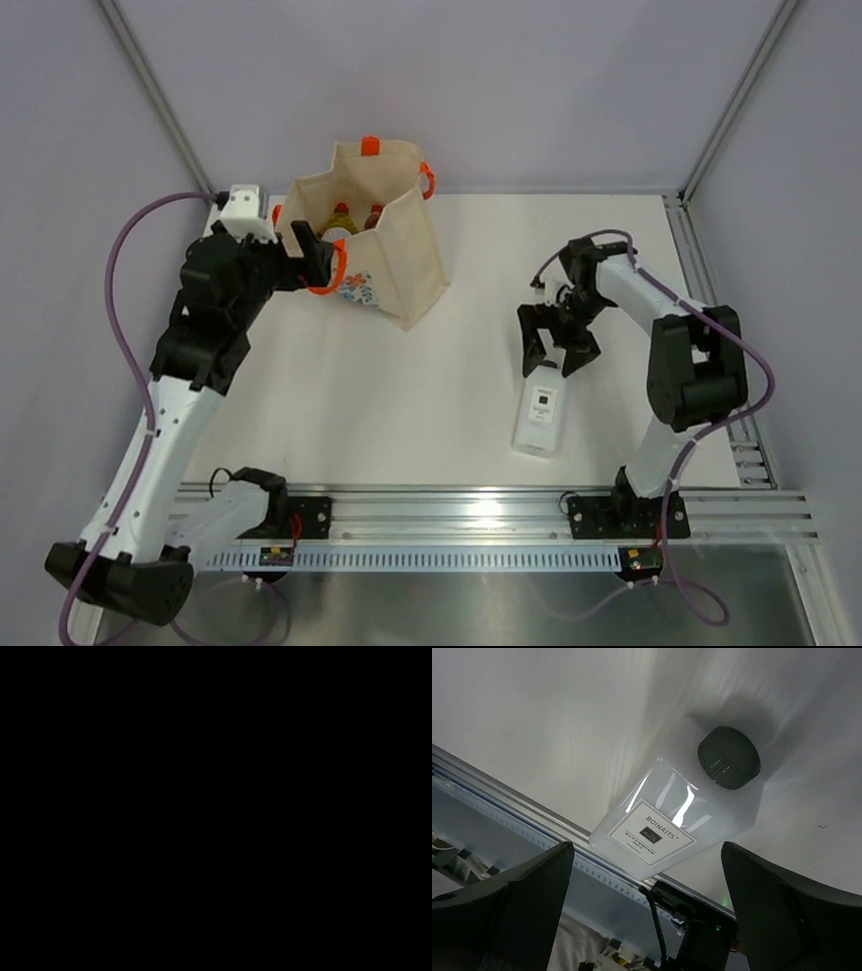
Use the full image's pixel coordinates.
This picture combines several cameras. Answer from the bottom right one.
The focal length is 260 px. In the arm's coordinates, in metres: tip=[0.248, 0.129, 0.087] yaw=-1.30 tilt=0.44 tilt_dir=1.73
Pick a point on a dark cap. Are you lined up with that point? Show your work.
Dark cap: at (729, 757)
Going straight down, the gripper lands at: (667, 809)
Error right in the picture ≈ 0.029 m
Error up in the picture ≈ 0.043 m
Picture right, in the arm's axes = (cos(yaw), sin(yaw)) = (cos(-1.30), sin(-1.30)) = (0.267, -0.964)
Picture up, in the arm's axes = (-sin(yaw), cos(yaw)) = (0.964, 0.267)
Move = error right × picture right + error up × picture up = 0.029 × (0.267, -0.964) + 0.043 × (0.964, 0.267) = (0.049, -0.016) m
New position = tip + move = (0.248, 0.129) + (0.049, -0.016) = (0.297, 0.113) m
Length of the move = √(0.049² + (-0.016)²) = 0.052 m
Lined up (within 0.02 m)? 0.052 ≥ 0.02, so no
